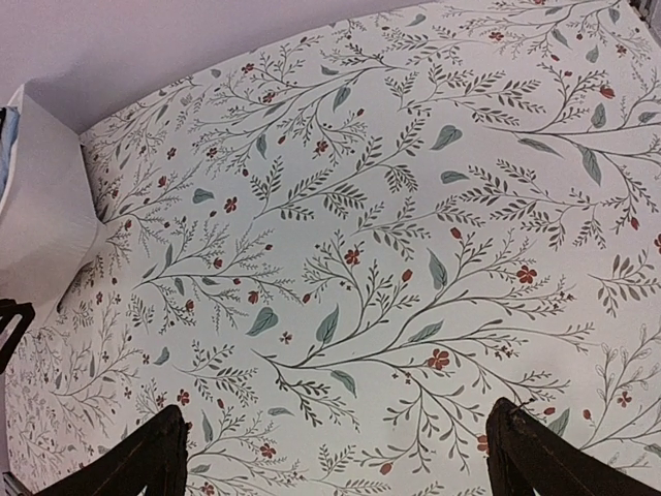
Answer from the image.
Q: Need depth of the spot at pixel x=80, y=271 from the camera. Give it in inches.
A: roughly 16.7 inches
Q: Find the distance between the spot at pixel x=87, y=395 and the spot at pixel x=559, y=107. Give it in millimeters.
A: roughly 626 millimeters
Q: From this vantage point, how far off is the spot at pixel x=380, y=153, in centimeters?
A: roughly 30.2 centimeters
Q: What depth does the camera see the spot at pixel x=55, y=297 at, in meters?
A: roughly 0.393 meters
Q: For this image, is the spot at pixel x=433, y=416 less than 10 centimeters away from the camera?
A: no
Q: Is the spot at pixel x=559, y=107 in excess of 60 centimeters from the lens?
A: no
